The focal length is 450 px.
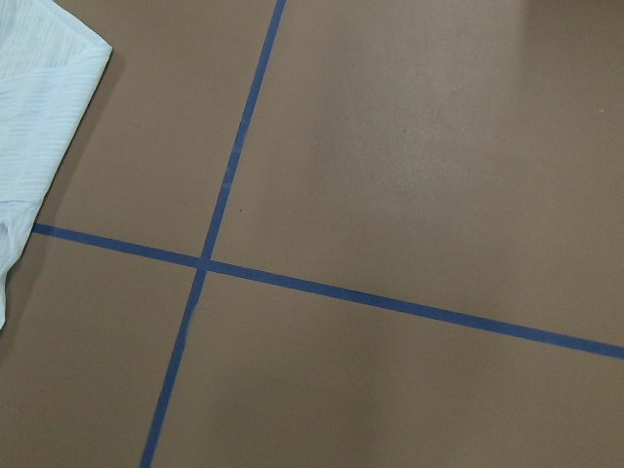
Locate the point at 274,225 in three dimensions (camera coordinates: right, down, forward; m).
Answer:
(-0.036, -0.006, 0.419)

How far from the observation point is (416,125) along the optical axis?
43.2 cm

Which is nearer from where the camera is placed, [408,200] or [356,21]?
[408,200]

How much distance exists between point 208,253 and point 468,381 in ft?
0.828

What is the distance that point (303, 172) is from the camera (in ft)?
1.410

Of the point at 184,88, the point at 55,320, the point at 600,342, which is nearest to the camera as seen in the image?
the point at 600,342

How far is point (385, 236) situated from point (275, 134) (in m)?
0.147

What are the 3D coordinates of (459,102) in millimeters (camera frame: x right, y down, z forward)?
(141, -125, 433)

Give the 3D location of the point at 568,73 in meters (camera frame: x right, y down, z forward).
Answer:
(0.245, -0.153, 0.432)

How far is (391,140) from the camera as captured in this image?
430 mm

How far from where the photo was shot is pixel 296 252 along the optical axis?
41.1 cm

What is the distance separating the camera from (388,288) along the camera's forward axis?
0.396 meters

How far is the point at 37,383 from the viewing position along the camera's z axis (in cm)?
40.1

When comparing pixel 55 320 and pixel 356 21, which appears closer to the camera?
pixel 55 320

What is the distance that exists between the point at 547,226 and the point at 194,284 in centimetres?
31.9

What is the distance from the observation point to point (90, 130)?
0.463 meters

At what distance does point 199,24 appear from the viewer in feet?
1.578

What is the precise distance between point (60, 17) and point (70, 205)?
224 millimetres

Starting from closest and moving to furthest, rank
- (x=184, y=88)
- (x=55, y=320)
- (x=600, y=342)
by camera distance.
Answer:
1. (x=600, y=342)
2. (x=55, y=320)
3. (x=184, y=88)

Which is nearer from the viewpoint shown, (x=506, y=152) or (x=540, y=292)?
(x=540, y=292)

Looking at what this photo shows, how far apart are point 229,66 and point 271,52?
0.046 metres

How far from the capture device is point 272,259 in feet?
1.348

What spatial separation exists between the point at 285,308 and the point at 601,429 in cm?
27.1
